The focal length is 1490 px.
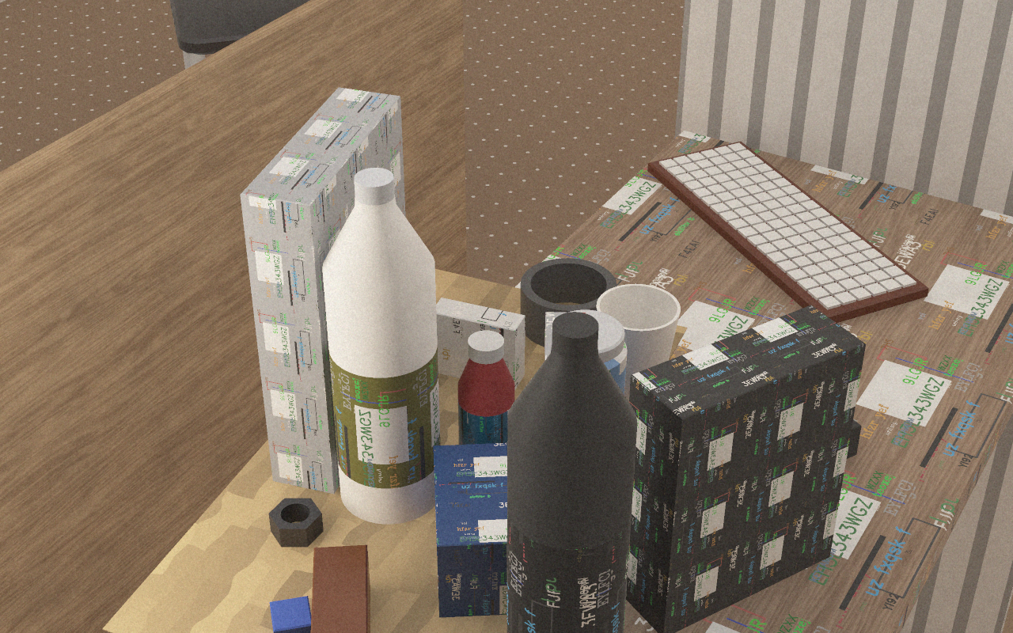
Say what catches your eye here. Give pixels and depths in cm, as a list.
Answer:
- bottle (383,357): 116.4 cm
- keyboard (787,233): 162.5 cm

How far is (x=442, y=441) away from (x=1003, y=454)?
84.1 cm

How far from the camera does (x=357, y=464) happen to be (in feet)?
4.050

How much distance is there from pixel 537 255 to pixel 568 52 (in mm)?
951

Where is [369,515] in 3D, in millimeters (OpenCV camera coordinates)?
(-116, 168, 1261)

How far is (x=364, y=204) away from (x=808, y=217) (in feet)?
2.270

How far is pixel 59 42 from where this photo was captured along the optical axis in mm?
3749

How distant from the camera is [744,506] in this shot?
1.127 meters

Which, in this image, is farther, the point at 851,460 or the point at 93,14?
the point at 93,14

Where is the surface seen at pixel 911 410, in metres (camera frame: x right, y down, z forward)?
(0.379, 0.088, 1.395)

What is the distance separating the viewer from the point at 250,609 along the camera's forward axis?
1.181 m

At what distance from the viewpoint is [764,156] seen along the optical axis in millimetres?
1805

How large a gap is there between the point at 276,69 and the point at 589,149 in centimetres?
168.8

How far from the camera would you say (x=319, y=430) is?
1257 mm

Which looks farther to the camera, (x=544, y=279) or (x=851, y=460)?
(x=544, y=279)

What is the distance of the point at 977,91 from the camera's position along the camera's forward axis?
1.636 meters

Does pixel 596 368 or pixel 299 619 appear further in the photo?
pixel 299 619

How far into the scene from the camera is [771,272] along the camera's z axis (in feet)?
5.154
